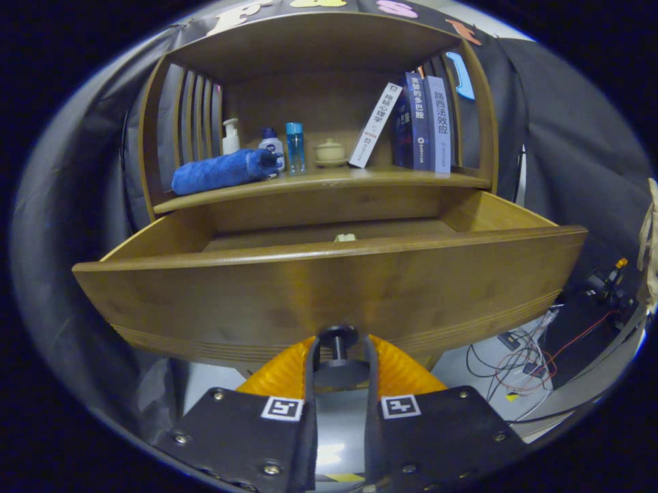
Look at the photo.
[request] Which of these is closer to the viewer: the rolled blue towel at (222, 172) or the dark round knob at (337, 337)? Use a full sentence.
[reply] Between the rolled blue towel at (222, 172) and the dark round knob at (337, 337), the one more in the foreground is the dark round knob.
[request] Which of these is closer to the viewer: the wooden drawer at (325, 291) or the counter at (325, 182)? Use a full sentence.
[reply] Between the wooden drawer at (325, 291) and the counter at (325, 182), the one more in the foreground is the wooden drawer.
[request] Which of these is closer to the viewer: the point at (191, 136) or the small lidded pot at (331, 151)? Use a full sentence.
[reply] Between the point at (191, 136) and the small lidded pot at (331, 151), the one more in the foreground is the point at (191, 136).
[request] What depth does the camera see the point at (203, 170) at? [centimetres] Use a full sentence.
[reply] The z-distance from the camera to the point at (203, 170) is 29.4cm.
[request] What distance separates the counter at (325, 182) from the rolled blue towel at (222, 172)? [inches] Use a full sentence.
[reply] A straight line from the counter at (325, 182) to the rolled blue towel at (222, 172) would be 6.5in long.
